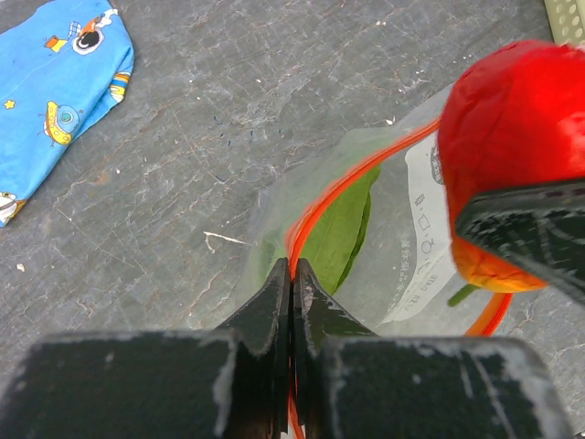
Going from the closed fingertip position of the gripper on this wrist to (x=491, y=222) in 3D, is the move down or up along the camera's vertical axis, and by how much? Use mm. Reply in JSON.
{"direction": "up", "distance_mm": 18}

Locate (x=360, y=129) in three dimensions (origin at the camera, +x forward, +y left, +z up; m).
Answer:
(0.404, -0.071, 0.101)

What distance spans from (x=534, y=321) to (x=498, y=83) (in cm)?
37.6

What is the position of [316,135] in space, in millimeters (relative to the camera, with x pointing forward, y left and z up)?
(403, -21, 94)

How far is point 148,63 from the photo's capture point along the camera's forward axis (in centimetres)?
42.0

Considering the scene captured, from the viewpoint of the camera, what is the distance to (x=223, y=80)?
416 millimetres

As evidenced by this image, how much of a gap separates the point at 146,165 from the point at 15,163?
143 mm

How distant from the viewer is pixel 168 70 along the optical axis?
41.8 cm

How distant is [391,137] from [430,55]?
11.7 centimetres

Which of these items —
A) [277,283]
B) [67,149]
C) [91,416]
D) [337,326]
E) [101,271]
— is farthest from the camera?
[67,149]

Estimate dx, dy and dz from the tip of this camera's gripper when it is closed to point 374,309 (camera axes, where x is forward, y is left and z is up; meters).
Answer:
(0.220, -0.081, -0.075)

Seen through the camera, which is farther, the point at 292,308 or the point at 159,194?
the point at 159,194

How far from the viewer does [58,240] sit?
1.261ft

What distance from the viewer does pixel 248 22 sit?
0.429m

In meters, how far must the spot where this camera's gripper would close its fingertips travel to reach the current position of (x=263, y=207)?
0.245

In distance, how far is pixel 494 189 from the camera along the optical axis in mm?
87

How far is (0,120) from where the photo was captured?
0.400 metres

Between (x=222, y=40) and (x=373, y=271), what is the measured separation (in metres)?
0.322

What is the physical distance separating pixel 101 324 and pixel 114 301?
0.027 metres

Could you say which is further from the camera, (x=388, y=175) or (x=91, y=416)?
(x=388, y=175)

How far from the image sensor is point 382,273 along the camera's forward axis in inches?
14.81

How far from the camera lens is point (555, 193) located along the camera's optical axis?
74 mm

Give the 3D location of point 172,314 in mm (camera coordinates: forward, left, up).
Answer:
(370, 131, -99)

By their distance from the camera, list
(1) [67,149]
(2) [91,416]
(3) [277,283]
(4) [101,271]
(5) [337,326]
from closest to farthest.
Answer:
(2) [91,416]
(5) [337,326]
(3) [277,283]
(4) [101,271]
(1) [67,149]

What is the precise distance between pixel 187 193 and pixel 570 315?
0.426 m

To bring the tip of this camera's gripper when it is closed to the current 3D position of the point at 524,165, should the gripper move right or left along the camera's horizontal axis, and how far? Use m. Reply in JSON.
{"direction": "right", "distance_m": 0.053}
